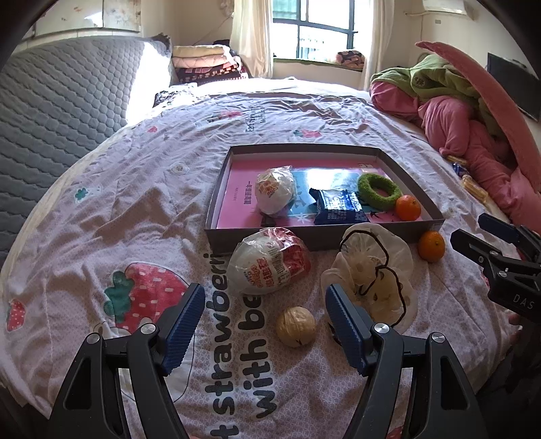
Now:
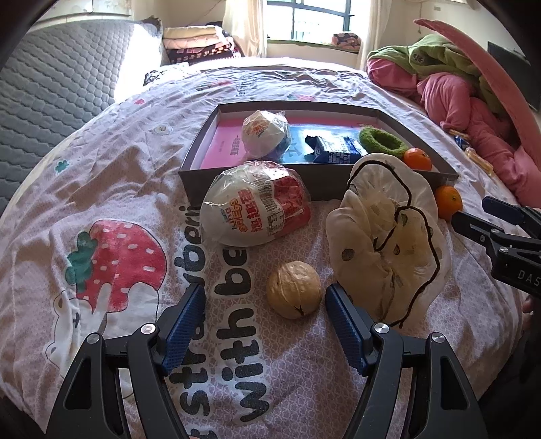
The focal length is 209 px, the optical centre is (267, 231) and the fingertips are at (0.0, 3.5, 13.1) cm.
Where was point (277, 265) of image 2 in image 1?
[284, 308]
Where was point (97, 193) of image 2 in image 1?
[123, 230]
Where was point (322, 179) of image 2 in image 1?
[321, 237]
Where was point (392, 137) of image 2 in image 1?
[388, 181]
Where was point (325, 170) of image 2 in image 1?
[323, 230]
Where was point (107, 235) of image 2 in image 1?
[144, 278]
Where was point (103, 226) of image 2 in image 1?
[139, 269]
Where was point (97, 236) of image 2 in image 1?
[133, 277]
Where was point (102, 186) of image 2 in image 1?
[128, 224]
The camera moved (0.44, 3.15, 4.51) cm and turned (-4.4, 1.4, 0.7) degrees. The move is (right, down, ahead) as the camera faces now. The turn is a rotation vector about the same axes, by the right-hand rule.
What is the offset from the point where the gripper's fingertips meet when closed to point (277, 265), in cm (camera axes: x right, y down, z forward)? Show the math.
In image 1: (284, 308)
Lens distortion: too large to triangulate
Depth ≈ 13.8 cm
Right of the camera = (x - centre x) × depth / focal length = (277 - 267) × 13.8 / 209 = 0.7 cm
Down from the camera = (y - centre y) × depth / focal length = (265 - 231) × 13.8 / 209 = 2.2 cm
Offset = (right, down, depth) - fingertips = (0.7, 2.2, 13.8) - (0.0, 3.5, 13.1) = (0.7, -1.3, 0.7) cm
Between the fingers? maybe
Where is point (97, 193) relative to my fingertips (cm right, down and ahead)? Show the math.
In image 1: (123, 230)
Lens distortion: too large to triangulate
Depth ≈ 20.0 cm
Right of the camera ≈ -21.9 cm
Down from the camera ≈ -4.9 cm
Offset = (right, down, depth) - fingertips = (-21.9, -4.9, 20.0) - (0.0, 3.5, 13.1) = (-21.9, -8.4, 6.9) cm
Between the fingers? no
